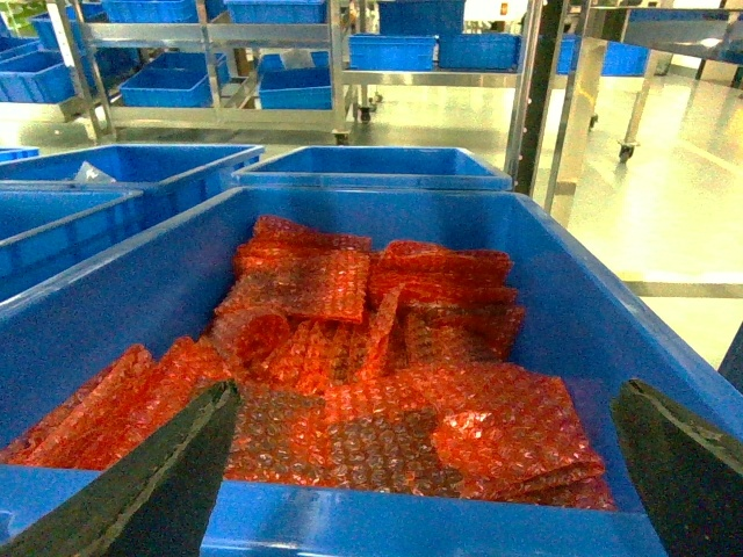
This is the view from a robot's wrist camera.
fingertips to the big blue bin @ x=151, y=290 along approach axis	0.23 metres.
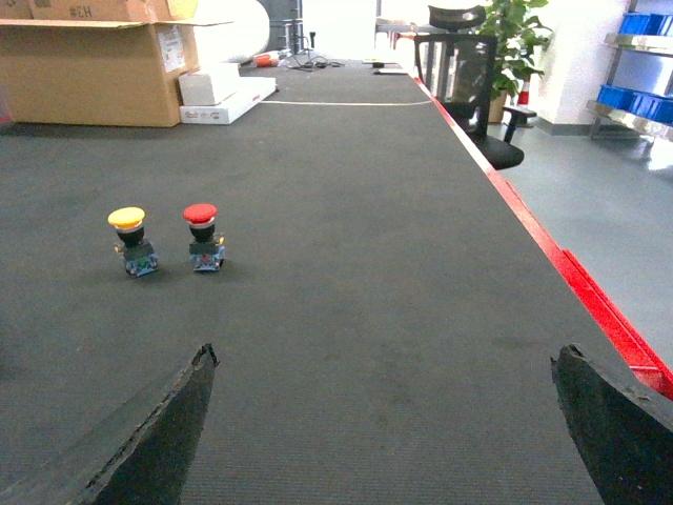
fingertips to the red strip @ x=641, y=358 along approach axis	0.23 metres.
